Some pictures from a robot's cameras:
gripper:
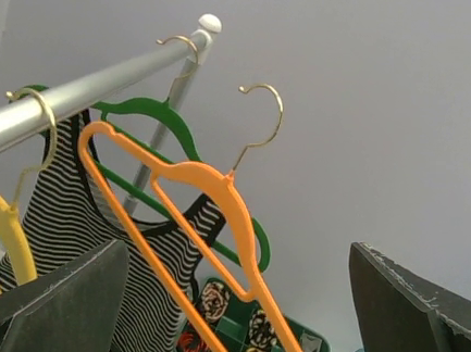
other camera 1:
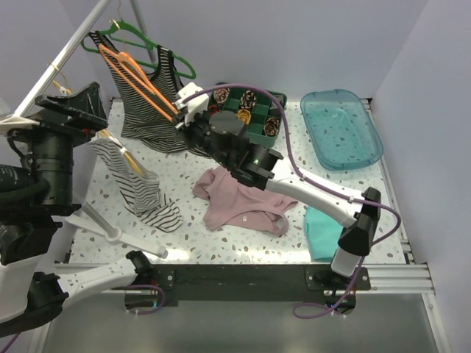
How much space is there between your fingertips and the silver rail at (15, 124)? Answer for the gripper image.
5.8 in
